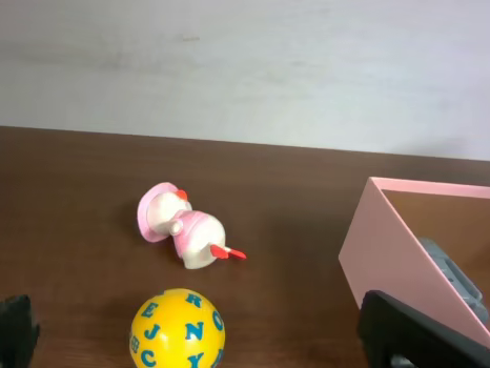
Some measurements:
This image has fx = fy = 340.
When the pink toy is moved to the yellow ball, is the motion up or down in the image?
down
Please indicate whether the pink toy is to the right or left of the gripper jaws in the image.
left
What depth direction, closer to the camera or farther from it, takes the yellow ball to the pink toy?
farther
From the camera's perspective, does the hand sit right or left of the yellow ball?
right
